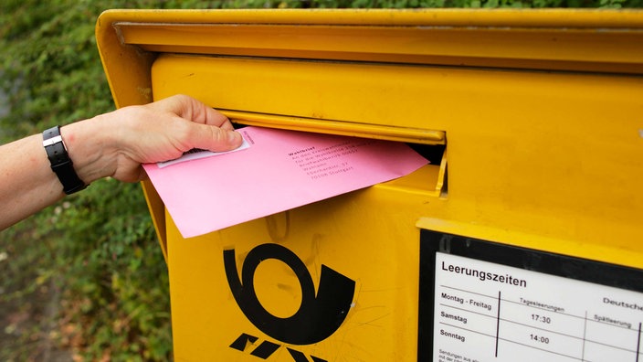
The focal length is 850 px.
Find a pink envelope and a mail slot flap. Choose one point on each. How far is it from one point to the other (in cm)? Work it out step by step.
Pink envelope: pixel (272, 176), depth ≈ 68.7 cm
Mail slot flap: pixel (338, 127), depth ≈ 67.7 cm
Offset across the image ≈ 6.6 cm
Depth offset = 68.7 − 67.7 = 1.0 cm
Distance = √(offset across the image² + depth offset²) = √(6.6² + 1.0²) = 6.7 cm
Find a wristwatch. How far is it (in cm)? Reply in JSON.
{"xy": [61, 161], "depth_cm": 74.8}
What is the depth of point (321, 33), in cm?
65.6
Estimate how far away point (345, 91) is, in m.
0.672
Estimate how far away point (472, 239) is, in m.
0.628
